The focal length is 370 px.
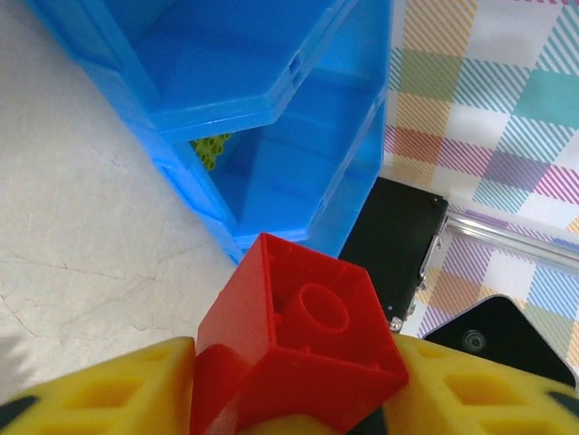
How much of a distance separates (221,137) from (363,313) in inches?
10.83

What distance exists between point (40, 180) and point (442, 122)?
23.67 inches

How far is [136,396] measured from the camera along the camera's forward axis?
0.06 metres

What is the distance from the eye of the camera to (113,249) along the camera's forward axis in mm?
284

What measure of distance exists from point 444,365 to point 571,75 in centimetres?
55.3

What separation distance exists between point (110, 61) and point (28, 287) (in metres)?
0.16

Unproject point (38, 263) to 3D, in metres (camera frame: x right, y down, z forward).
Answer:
(-0.161, 0.030, 0.233)

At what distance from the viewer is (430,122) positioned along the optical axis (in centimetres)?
64.5

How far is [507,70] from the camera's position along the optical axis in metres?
0.50

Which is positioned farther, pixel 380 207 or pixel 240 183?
pixel 380 207

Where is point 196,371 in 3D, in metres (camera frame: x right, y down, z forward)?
(-0.023, 0.038, 0.091)

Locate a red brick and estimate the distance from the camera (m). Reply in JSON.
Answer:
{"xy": [300, 351], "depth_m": 0.070}

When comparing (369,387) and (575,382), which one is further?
(575,382)

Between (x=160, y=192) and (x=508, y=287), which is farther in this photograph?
(x=508, y=287)

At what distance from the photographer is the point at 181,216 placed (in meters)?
0.34

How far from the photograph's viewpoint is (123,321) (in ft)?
1.06

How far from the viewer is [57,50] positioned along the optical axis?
0.20m

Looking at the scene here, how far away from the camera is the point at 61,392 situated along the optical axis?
6.3 centimetres
